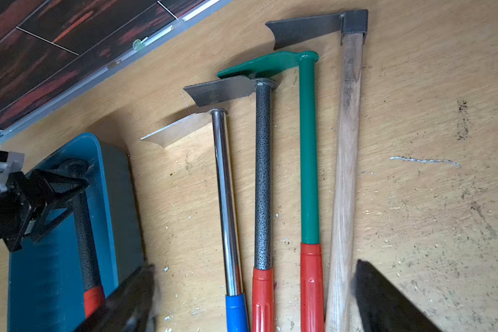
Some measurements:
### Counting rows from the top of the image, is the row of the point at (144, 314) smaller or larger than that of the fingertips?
The row number is larger for the point at (144, 314).

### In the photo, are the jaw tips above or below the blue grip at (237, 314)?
The jaw tips appear above the blue grip at (237, 314) in the photo.

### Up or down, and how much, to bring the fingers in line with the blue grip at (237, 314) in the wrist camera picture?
I'd say 22.7 centimeters down.

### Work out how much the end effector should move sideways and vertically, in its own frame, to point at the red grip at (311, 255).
It's 7.2 centimeters to the right and 14.8 centimeters down.

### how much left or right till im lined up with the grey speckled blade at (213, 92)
5.2 centimeters to the left.

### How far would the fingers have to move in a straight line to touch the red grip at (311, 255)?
Estimated at 21.0 centimeters.

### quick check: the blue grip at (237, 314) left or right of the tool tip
Going by the photo, left.

